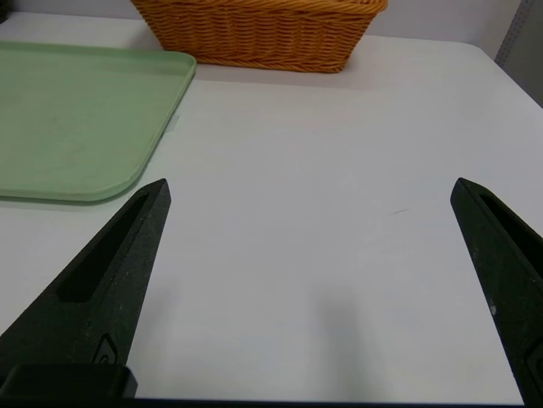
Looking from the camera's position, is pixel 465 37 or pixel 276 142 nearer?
pixel 276 142

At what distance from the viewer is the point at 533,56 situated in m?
0.782

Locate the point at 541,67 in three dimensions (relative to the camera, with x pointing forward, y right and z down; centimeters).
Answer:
(77.9, 58.4, -29.6)

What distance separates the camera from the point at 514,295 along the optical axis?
8.3 cm

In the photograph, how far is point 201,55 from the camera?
45.1 cm

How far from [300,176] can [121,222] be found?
21.1 centimetres

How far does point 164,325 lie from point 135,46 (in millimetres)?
425

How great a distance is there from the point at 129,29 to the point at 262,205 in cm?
42.9

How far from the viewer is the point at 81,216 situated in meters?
0.253

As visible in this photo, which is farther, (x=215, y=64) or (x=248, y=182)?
(x=215, y=64)

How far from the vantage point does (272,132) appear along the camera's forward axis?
34.4cm

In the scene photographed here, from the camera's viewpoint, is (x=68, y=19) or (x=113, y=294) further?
(x=68, y=19)

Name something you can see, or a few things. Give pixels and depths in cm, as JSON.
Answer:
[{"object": "orange basket", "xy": [258, 34], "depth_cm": 41.3}]

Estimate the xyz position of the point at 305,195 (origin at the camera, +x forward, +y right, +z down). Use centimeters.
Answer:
(27.9, 2.6, -0.7)

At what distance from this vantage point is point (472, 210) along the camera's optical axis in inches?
4.13

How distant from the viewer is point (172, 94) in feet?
1.274

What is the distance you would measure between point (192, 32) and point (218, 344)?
0.360 meters

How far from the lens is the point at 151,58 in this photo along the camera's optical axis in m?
0.448
